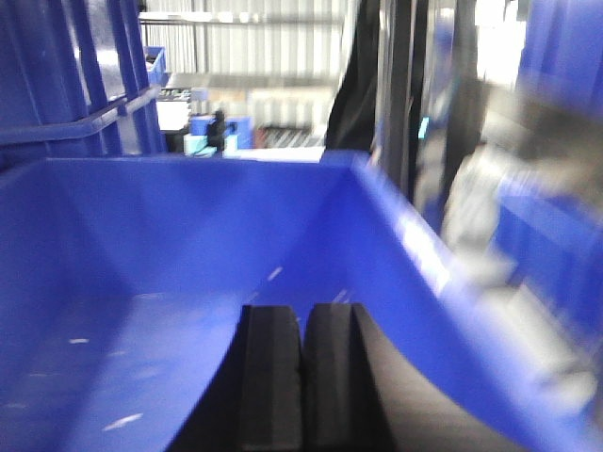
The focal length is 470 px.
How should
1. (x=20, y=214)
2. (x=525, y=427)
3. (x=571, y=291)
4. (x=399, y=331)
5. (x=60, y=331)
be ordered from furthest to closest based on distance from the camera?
(x=571, y=291)
(x=60, y=331)
(x=20, y=214)
(x=399, y=331)
(x=525, y=427)

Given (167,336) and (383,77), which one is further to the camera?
(383,77)

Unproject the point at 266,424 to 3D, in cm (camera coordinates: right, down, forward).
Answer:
(-0.6, 3.3, 7.2)

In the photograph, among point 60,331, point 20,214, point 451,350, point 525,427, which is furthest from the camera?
point 60,331

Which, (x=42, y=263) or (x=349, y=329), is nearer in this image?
(x=349, y=329)

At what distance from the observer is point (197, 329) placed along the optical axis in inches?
18.88

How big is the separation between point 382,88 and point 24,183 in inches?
24.07

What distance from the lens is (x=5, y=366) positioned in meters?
0.387

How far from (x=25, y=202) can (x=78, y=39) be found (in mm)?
204

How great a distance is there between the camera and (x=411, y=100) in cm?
86.4

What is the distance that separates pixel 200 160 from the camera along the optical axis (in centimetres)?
49.4

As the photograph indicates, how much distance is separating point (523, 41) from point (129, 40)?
0.583 m

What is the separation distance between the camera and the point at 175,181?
49.7 cm

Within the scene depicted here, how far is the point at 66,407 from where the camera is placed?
38.3cm

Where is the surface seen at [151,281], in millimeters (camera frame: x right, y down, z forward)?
(-172, 80, 530)

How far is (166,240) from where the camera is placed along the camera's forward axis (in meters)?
0.517

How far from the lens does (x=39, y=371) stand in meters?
0.418

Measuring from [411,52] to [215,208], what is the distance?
1.628ft

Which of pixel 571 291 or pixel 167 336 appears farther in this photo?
pixel 571 291

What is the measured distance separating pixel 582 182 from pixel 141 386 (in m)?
0.463

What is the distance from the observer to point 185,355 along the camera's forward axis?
0.443 m

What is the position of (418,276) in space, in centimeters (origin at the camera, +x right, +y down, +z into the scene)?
(7.1, 4.1, 28.7)
